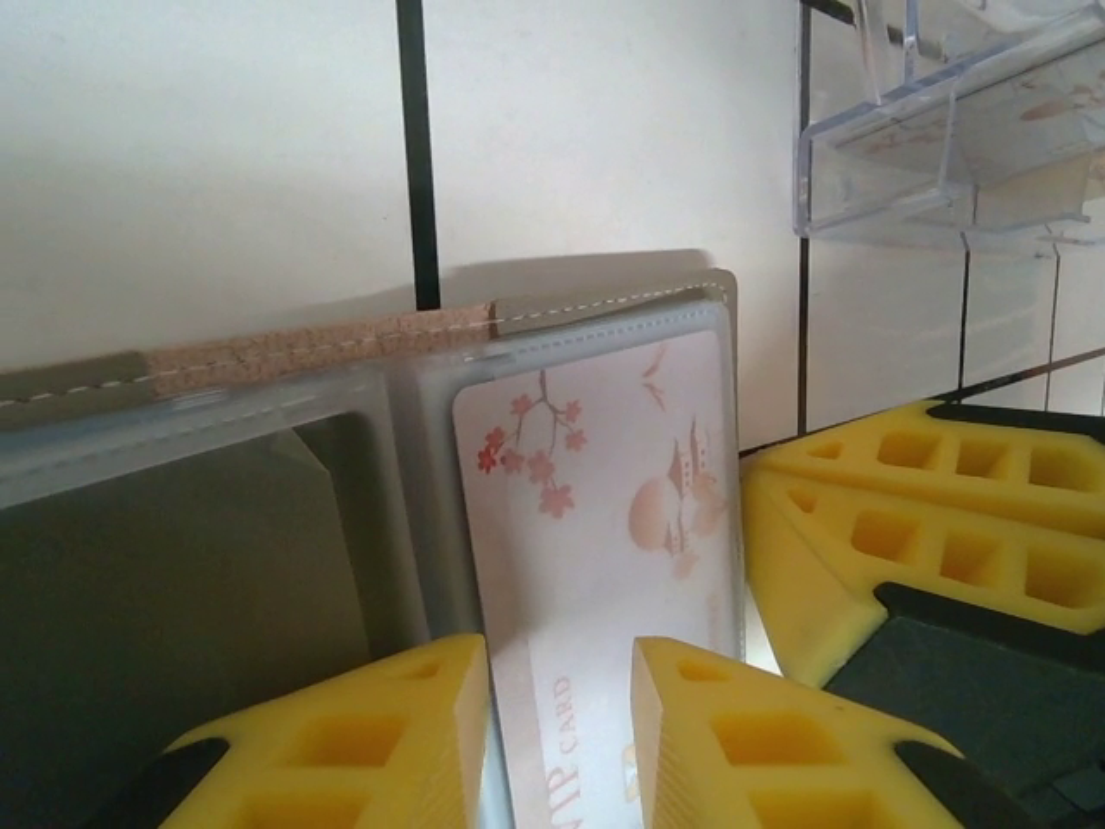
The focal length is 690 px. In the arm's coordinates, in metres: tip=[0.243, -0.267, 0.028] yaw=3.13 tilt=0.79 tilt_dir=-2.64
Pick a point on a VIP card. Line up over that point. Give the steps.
VIP card: pixel (605, 501)
Going straight down, the gripper lands at: (526, 649)
Gap right in the image ≈ 0.016 m
Gap up in the image ≈ 0.020 m
Image right, in the arm's axes = (cos(yaw), sin(yaw)) = (cos(3.13), sin(3.13)) = (-1.000, 0.012)
Image up, in the arm's axes = (-sin(yaw), cos(yaw)) = (-0.012, -1.000)
Move = gap right * image right + gap up * image up = 0.016 * (-1.000, 0.012) + 0.020 * (-0.012, -1.000) = (-0.016, -0.020) m
Target = tip + move = (0.243, -0.267) + (-0.016, -0.020) = (0.227, -0.287) m
Distance to move = sqrt((-0.016)^2 + (-0.020)^2) = 0.026 m
Lined up before moving (within 0.02 m)? 0.026 >= 0.02, so no
